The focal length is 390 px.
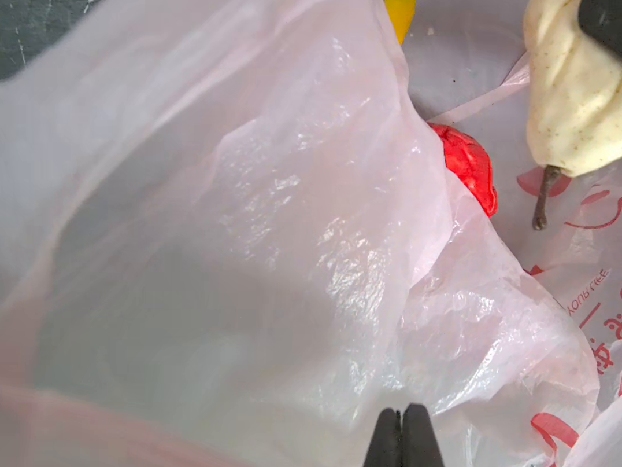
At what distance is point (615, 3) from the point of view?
8.7 cm

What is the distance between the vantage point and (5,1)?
0.215 metres

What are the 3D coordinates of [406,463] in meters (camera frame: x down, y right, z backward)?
(0.041, 0.018, -0.073)

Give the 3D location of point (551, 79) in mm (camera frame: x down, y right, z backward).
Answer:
(-45, 75, -106)

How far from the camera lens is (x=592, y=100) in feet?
0.320

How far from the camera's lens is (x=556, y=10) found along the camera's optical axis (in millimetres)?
100

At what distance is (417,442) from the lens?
0.255 feet

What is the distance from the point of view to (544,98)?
109mm

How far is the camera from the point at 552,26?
102 mm

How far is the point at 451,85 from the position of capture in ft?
0.861

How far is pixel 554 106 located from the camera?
10.6 centimetres
